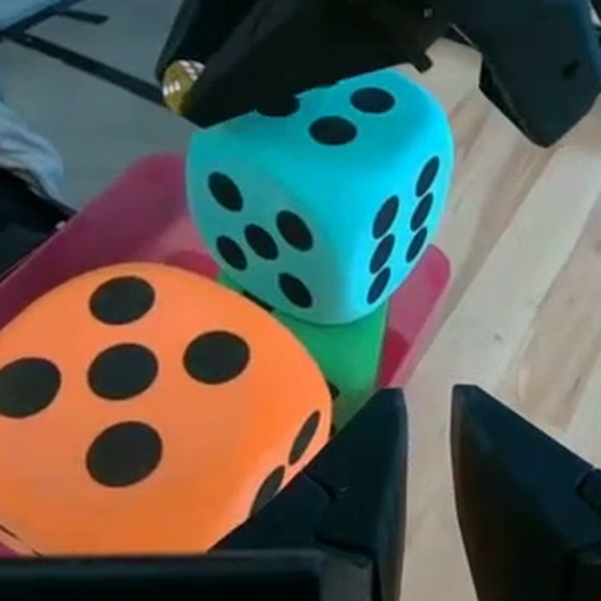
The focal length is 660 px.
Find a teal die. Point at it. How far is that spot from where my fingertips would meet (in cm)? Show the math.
Where the fingertips would meet: at (441, 425), depth ~ 10.9 cm
Teal die: at (317, 175), depth ~ 21.9 cm
Forward = object depth - fingertip depth = 21.9 - 10.9 = 11.0 cm
Right of the fingertips ~ -3.1 cm
Down from the fingertips ~ -6.5 cm
Distance = sqrt(forward**2 + right**2 + down**2) = sqrt(11.0**2 + (-3.1)**2 + (-6.5)**2) = 13.1 cm
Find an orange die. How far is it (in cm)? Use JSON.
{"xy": [135, 415], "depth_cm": 15.6}
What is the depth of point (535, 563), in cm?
6.7
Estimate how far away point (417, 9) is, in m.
0.182
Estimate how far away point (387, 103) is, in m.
0.244
